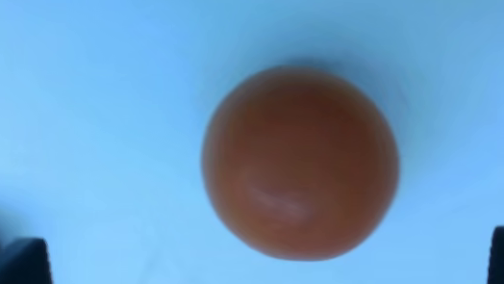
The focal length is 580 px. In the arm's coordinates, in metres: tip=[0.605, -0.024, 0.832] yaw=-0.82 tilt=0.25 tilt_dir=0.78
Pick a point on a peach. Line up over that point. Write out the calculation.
Peach: at (300, 161)
Spot straight below the gripper: (266, 188)
Error right in the picture ≈ 0.010 m
Error up in the picture ≈ 0.008 m
Picture right, in the arm's axes = (cos(yaw), sin(yaw)) = (cos(-0.82), sin(-0.82)) = (0.682, -0.731)
Picture up, in the arm's axes = (-sin(yaw), cos(yaw)) = (0.731, 0.682)
Move = error right * picture right + error up * picture up = 0.010 * (0.682, -0.731) + 0.008 * (0.731, 0.682) = (0.013, -0.002) m
New position = tip + move = (0.605, -0.024) + (0.013, -0.002) = (0.618, -0.026) m
Distance to move = sqrt(0.013^2 + (-0.002)^2) = 0.013 m
Lined up before moving (within 0.02 m)? 0.013 < 0.02, so yes
